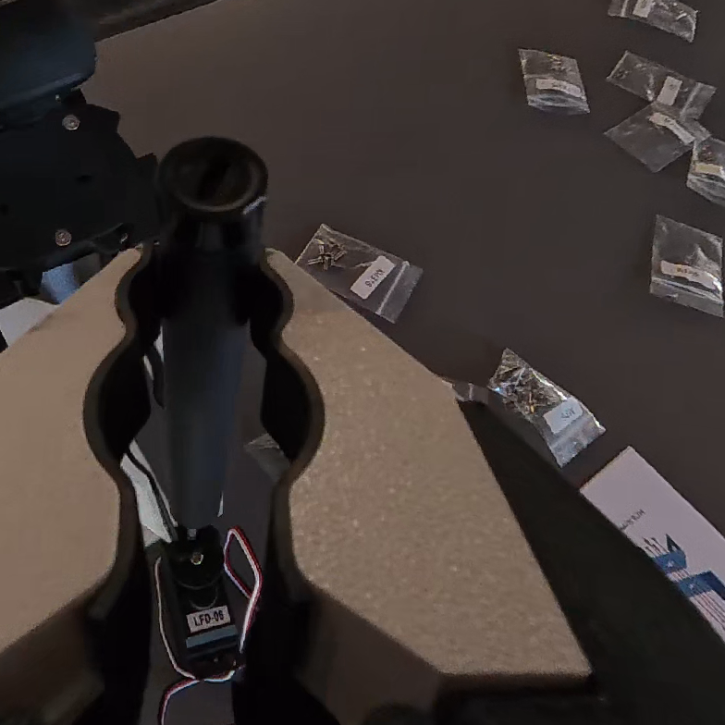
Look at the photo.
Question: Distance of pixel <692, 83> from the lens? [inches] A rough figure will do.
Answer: 22 inches.

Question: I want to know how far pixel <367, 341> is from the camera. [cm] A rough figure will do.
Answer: 11 centimeters.

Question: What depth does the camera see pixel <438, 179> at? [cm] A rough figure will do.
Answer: 46 centimeters.

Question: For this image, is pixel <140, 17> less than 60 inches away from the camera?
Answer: Nope.

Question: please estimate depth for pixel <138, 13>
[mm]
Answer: 1999 millimeters.

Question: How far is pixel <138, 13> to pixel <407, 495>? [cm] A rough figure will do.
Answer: 227 centimeters.

